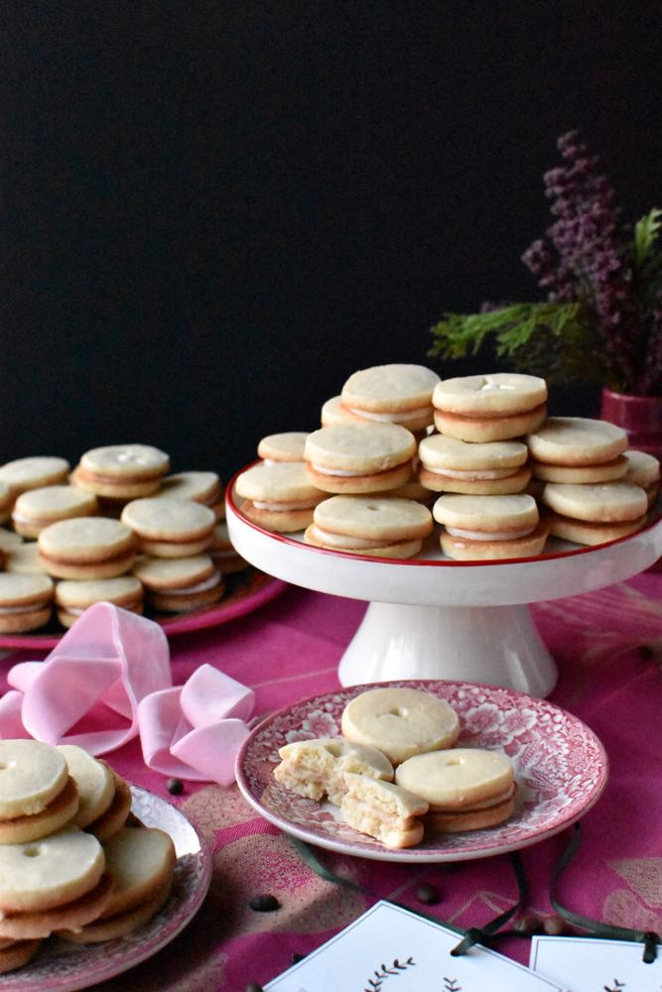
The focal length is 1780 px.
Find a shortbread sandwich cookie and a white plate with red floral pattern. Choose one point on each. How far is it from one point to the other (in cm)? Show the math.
Shortbread sandwich cookie: at (370, 526), depth ~ 72.3 cm
White plate with red floral pattern: at (484, 722), depth ~ 71.9 cm
Difference across the image ~ 9.2 cm
Depth difference = 72.3 - 71.9 = 0.4 cm
Straight-line distance = sqrt(difference across the image**2 + depth difference**2) = sqrt(9.2**2 + 0.4**2) = 9.2 cm
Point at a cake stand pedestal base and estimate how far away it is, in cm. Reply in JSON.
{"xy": [450, 646], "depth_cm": 77.4}
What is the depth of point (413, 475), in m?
0.765
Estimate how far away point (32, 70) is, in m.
1.018
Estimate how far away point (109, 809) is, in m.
0.621
